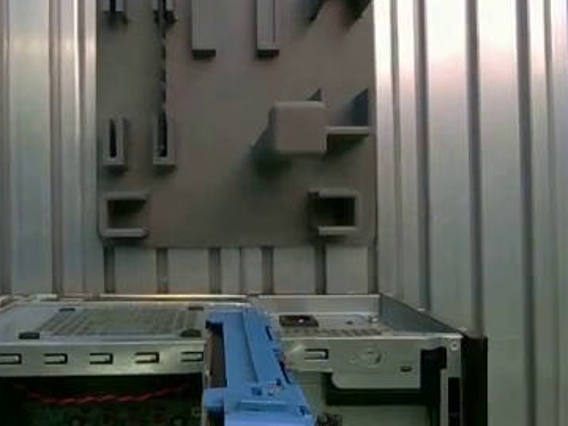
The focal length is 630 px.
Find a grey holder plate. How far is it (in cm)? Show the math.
Position in the image: (235, 62)
Endpoints: (98, 103), (371, 99)
Size in the image = √((371 - 98)² + (103 - 99)²) = 273 px
Real size ≈ 19.8 cm
Distance from the camera = focal length × real size / size in the image = 630 × 19.8 / 273 = 45.7 cm
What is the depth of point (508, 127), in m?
0.472
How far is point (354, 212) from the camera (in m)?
0.429
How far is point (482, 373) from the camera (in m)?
0.301
